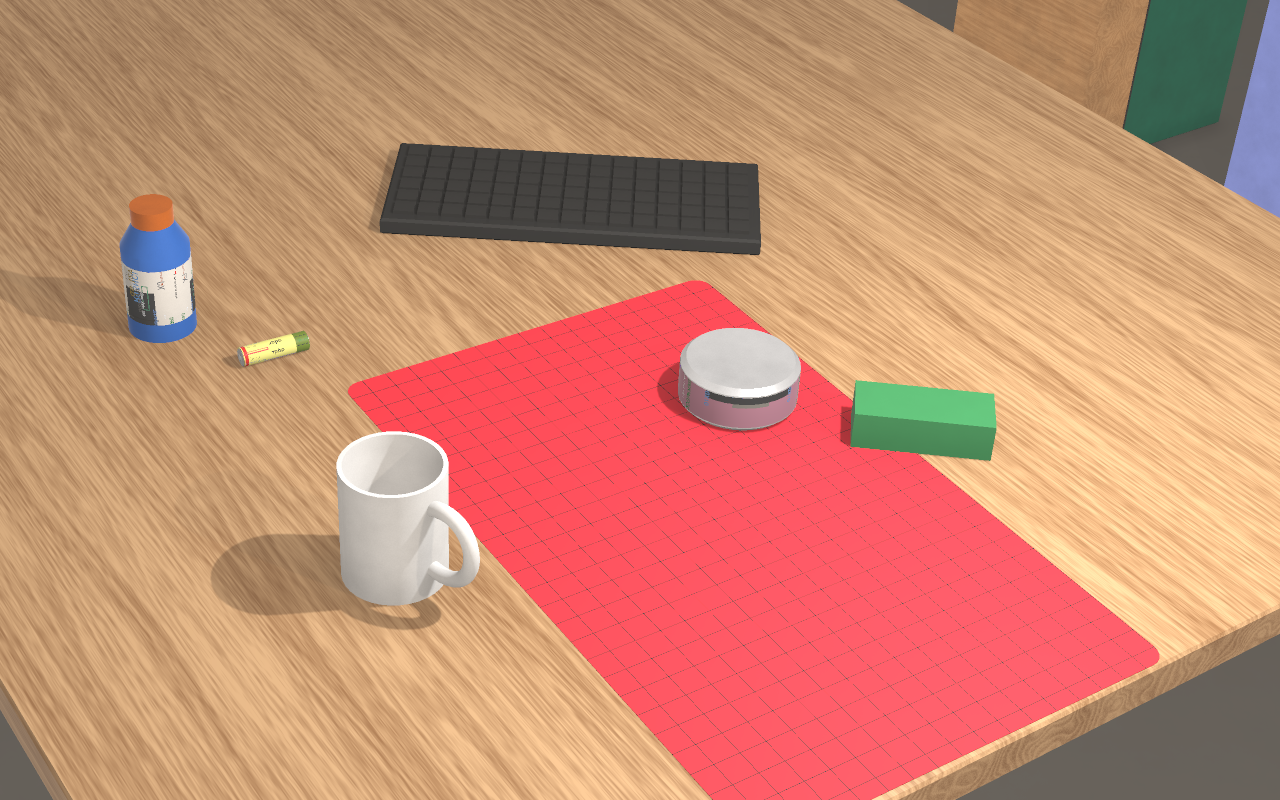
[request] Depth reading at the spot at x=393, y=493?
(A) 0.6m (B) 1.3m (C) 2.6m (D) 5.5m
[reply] B
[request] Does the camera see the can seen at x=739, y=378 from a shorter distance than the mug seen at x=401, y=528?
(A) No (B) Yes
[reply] A
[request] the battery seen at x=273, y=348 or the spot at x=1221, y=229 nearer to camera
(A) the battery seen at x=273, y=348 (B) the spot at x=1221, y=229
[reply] A
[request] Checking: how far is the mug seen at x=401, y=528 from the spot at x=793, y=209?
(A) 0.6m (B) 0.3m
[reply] A
